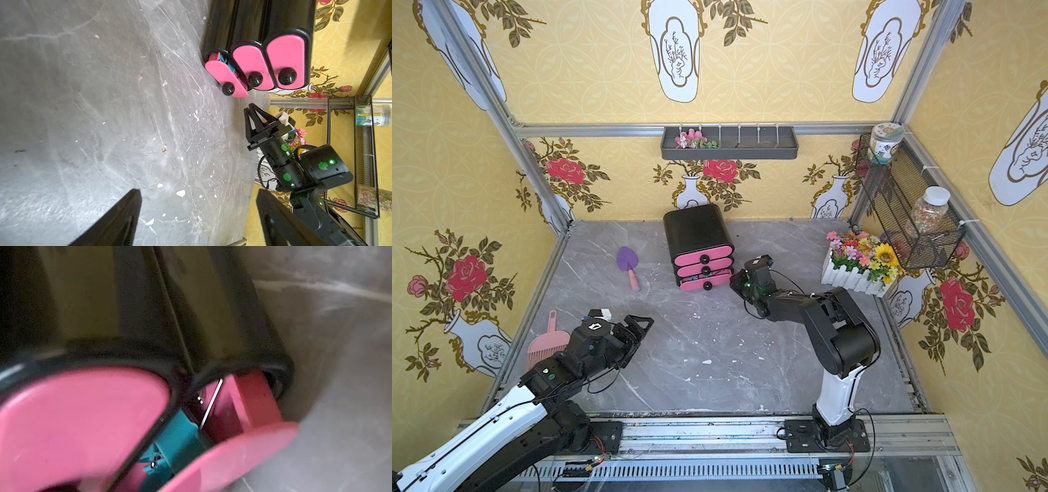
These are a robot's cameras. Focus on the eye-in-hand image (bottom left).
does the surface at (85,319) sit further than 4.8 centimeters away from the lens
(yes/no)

yes

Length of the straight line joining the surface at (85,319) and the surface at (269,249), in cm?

11.7 centimeters

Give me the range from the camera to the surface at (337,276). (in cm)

13.4 centimeters

